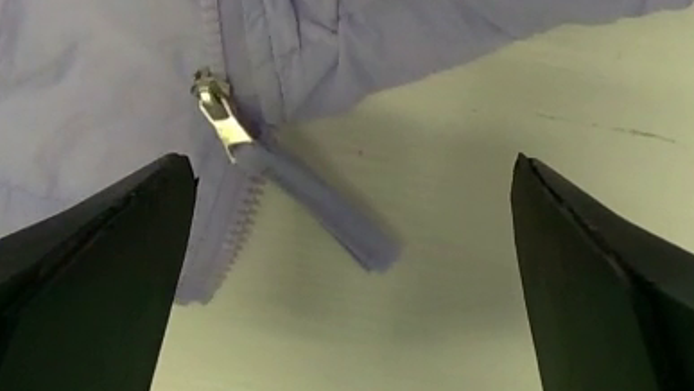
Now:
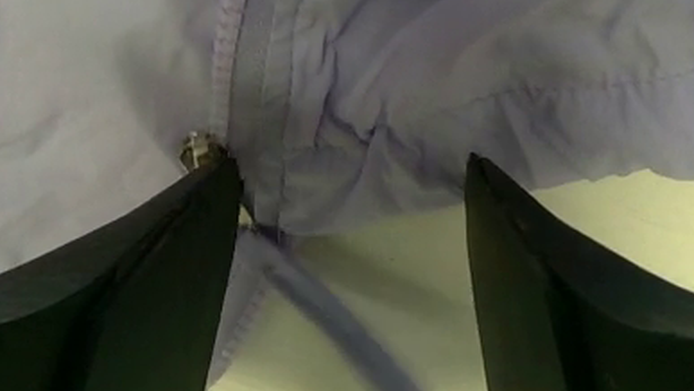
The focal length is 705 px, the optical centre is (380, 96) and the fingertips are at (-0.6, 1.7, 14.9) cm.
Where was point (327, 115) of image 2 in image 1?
[300, 15]
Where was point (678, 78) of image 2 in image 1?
out of view
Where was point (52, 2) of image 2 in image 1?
out of view
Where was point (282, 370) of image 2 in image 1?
[287, 251]
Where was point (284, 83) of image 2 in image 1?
[257, 3]
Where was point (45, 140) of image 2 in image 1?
[68, 68]
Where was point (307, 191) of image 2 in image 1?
[301, 85]
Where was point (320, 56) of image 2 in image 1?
out of view
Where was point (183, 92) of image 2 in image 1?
[172, 16]
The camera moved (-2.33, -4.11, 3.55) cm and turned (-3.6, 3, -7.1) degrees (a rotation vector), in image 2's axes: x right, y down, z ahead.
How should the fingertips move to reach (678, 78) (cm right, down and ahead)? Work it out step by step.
Match in image 1: out of view, so can't triangulate
Depth by eye ≈ 13.3 cm
Right of the camera = (x - centre x) × depth / focal length = (678 - 380) × 13.3 / 705 = 5.6 cm
Down from the camera = (y - centre y) × depth / focal length = (78 - 96) × 13.3 / 705 = -0.3 cm
Offset = (right, down, depth) - fingertips = (5.6, -0.3, 13.3) - (-0.6, 1.7, 14.9) = (6.2, -2.0, -1.6) cm
If I closed now, would that point be between the fingertips? no
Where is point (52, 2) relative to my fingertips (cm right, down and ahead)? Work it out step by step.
Match in image 1: out of view, so can't triangulate
Depth by eye ≈ 13.8 cm
Right of the camera = (x - centre x) × depth / focal length = (52 - 380) × 13.8 / 705 = -6.4 cm
Down from the camera = (y - centre y) × depth / focal length = (2 - 96) × 13.8 / 705 = -1.8 cm
Offset = (right, down, depth) - fingertips = (-6.4, -1.8, 13.8) - (-0.6, 1.7, 14.9) = (-5.8, -3.5, -1.1) cm
If I closed now, would that point be between the fingertips? no
